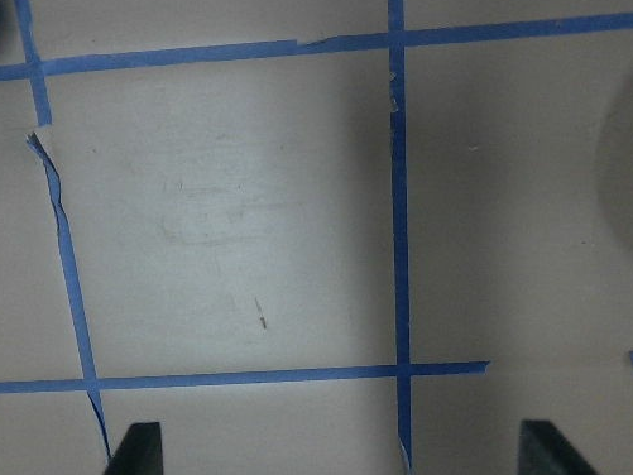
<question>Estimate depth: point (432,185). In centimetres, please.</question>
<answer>41 centimetres.</answer>
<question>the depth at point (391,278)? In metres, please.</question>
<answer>0.43 metres.</answer>
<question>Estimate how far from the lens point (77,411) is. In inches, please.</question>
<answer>18 inches.</answer>
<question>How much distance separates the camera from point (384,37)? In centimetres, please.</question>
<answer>38 centimetres.</answer>
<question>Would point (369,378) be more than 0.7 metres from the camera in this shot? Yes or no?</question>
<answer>No.</answer>
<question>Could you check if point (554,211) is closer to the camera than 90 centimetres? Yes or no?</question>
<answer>Yes.</answer>
